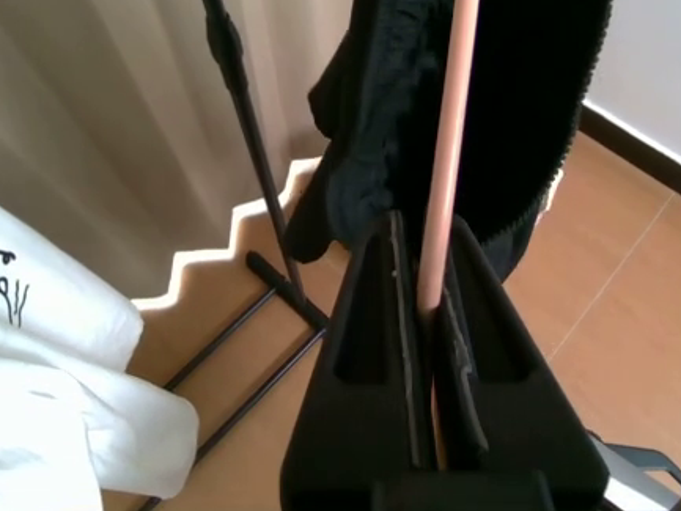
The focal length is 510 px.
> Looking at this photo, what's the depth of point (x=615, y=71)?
51.5 inches
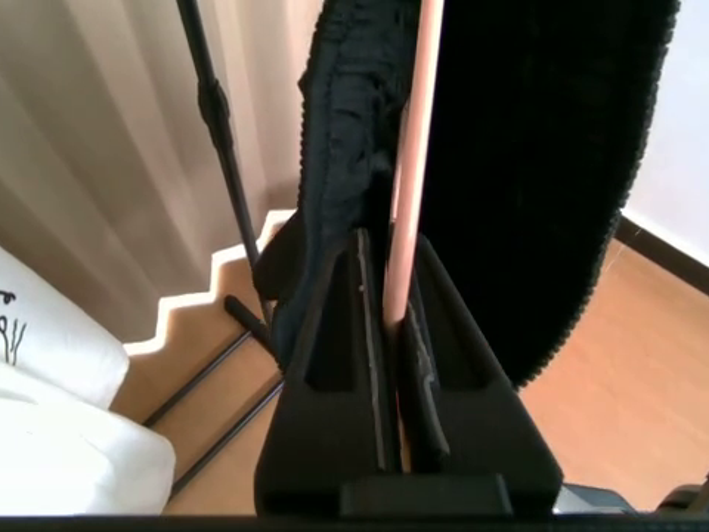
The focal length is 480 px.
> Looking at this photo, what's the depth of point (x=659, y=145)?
49.0 inches
